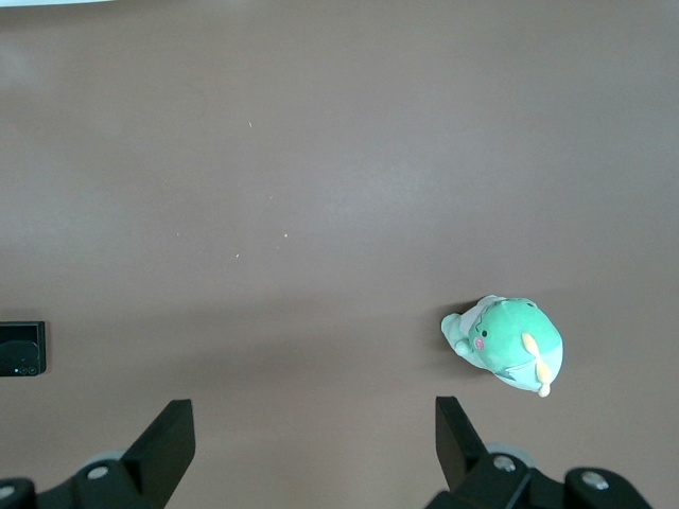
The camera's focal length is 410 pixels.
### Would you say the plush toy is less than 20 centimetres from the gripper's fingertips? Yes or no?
No.

